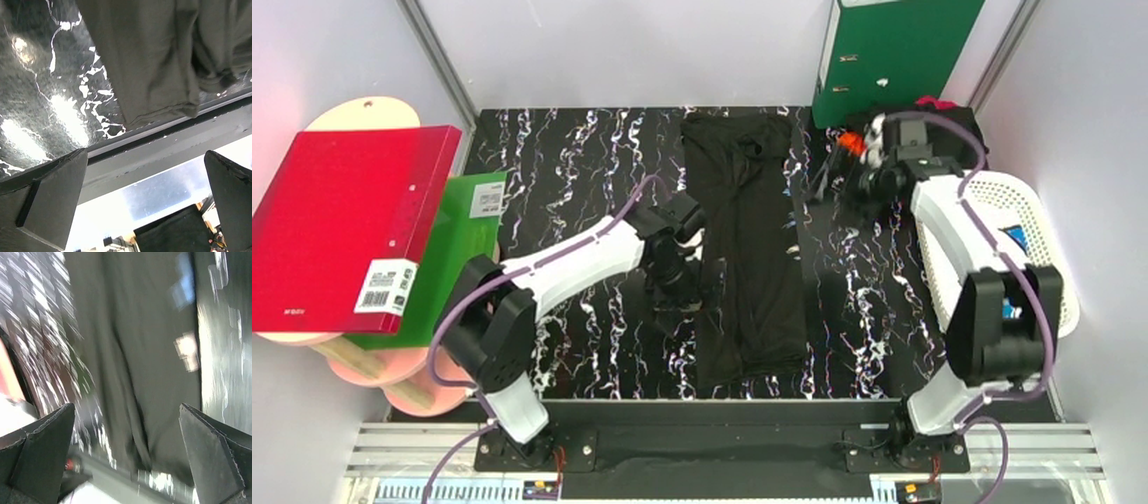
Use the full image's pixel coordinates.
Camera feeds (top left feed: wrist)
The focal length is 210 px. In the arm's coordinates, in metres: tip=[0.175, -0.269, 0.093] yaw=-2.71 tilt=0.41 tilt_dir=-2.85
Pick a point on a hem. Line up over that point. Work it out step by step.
Hem: pixel (184, 109)
Going straight down, the gripper lands at: (113, 84)
Offset right in the image ≈ 0.070 m
Offset up in the image ≈ -0.041 m
Image right, in the arm's axes = (cos(yaw), sin(yaw)) = (cos(-2.71), sin(-2.71)) = (-0.908, -0.418)
Image up, in the arm's axes = (-sin(yaw), cos(yaw)) = (0.418, -0.908)
Move = offset right * image right + offset up * image up = 0.070 * (-0.908, -0.418) + (-0.041) * (0.418, -0.908) = (-0.081, 0.008) m
Goal = tip + move = (0.175, -0.269) + (-0.081, 0.008) = (0.094, -0.261) m
Length of the move = sqrt((-0.081)^2 + 0.008^2) = 0.081 m
Lined up to begin with (within 0.02 m)? 0.081 >= 0.02, so no
